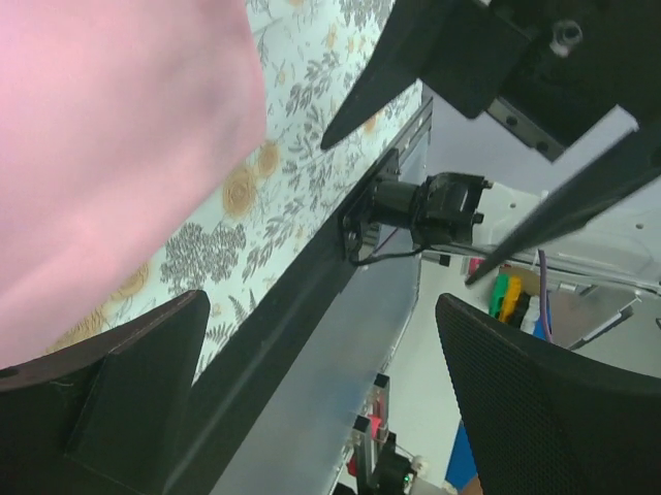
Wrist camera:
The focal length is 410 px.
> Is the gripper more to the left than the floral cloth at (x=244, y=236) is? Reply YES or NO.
NO
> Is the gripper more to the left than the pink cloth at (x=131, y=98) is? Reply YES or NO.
NO
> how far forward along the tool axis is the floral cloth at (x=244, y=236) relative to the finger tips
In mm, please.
Around 133mm
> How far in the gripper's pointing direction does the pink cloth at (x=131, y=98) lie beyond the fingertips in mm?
Around 110mm
